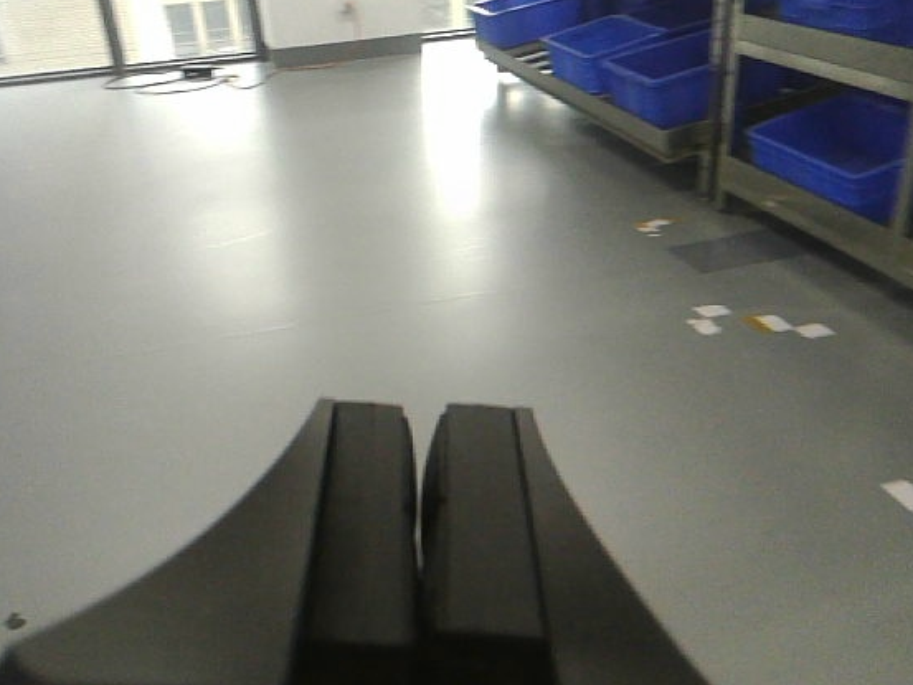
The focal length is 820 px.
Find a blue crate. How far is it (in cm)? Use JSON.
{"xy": [603, 32], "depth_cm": 331.1}
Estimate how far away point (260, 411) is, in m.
1.655
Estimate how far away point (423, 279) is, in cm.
212.5
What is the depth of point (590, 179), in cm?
278.4
